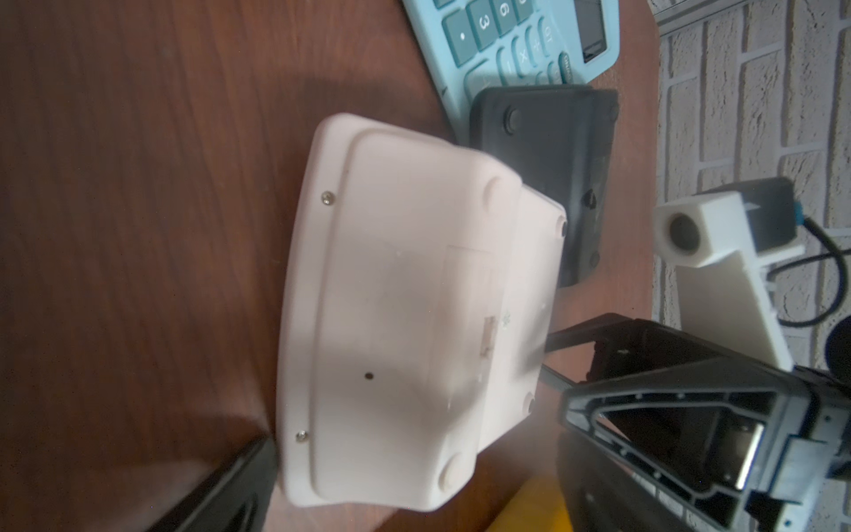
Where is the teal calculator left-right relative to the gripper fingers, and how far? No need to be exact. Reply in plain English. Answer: Maybe 33 mm right.
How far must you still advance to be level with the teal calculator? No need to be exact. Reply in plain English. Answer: 107 mm ahead.
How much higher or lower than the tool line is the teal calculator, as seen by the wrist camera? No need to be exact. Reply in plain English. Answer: 115 mm up relative to the gripper axis.
